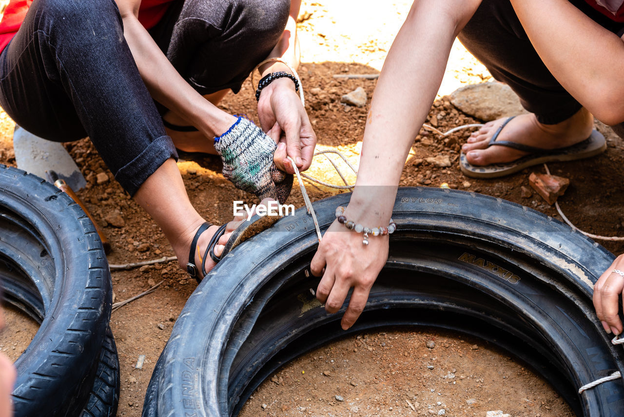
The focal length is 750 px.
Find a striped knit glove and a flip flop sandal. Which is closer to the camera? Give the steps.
Striped knit glove: pixel (252, 162), depth ≈ 109.7 cm
Flip flop sandal: pixel (534, 156), depth ≈ 138.0 cm
Comparison: 109.7 < 138.0
Closer to the camera: striped knit glove
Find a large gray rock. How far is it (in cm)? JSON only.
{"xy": [487, 101], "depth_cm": 153.4}
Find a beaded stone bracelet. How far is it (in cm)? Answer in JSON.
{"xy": [362, 228], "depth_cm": 93.8}
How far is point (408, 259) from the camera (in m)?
1.08
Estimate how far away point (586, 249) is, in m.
1.00
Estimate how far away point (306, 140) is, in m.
1.11
